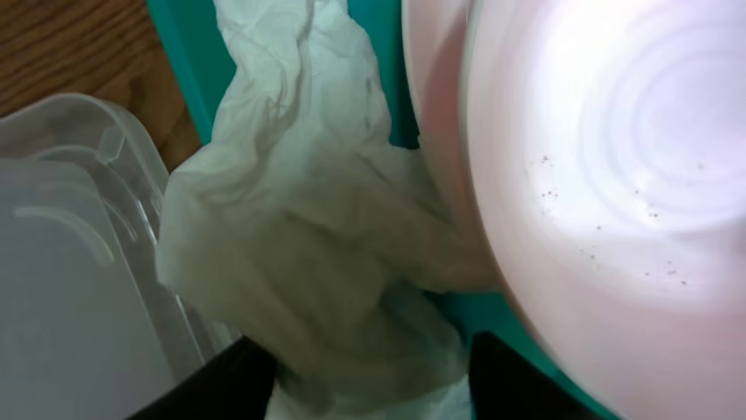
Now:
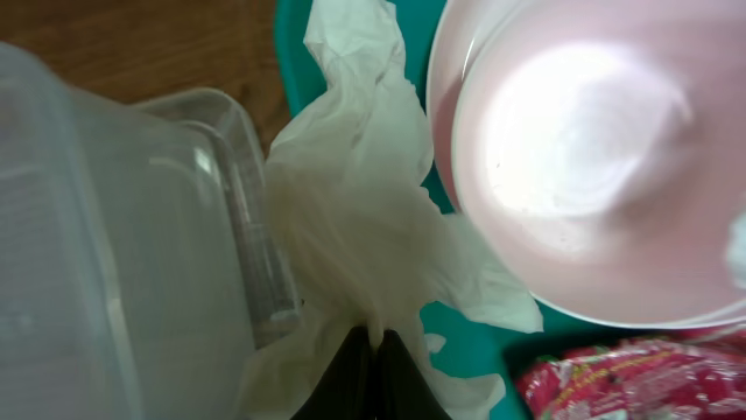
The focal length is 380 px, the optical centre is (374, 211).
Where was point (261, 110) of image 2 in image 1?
[164, 113]
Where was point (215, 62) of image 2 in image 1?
[86, 50]
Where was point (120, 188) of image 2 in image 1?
out of view
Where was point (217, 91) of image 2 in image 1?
[93, 94]
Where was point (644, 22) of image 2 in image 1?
out of view
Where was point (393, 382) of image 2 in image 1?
on the gripper
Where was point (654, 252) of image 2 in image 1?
out of view
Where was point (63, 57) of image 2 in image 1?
out of view
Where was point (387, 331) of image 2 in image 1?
on the gripper
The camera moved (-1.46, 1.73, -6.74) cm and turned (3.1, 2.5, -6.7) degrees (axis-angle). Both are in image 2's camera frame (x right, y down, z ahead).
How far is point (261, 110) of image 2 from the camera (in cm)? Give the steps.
Same point in image 1: (164, 113)
Lens distortion: small
With the camera's turn undone = (164, 113) rotated by (-3.1, -2.5, 6.7) degrees = (157, 108)
Disparity in x = 157 - 261 = -104 px
Pixels from centre = 157 - 374 = -217 px
Depth = (focal length * move right - pixels from centre * move ahead) / disparity = (380 * (-1.46) - (-217) * (-6.74)) / (-104) = (-554.8 - 1462.58) / (-104) = -2017.38 / (-104) = 19.4 cm
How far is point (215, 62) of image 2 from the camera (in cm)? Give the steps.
Same point in image 1: (86, 50)
Lens distortion: small
With the camera's turn undone = (86, 50) rotated by (-3.1, -2.5, 6.7) degrees = (86, 35)
Disparity in x = 86 - 215 = -129 px
Pixels from centre = 86 - 374 = -288 px
Depth = (focal length * move right - pixels from centre * move ahead) / disparity = (380 * (-1.46) - (-288) * (-6.74)) / (-129) = (-554.8 - 1941.12) / (-129) = -2495.92 / (-129) = 19.3 cm
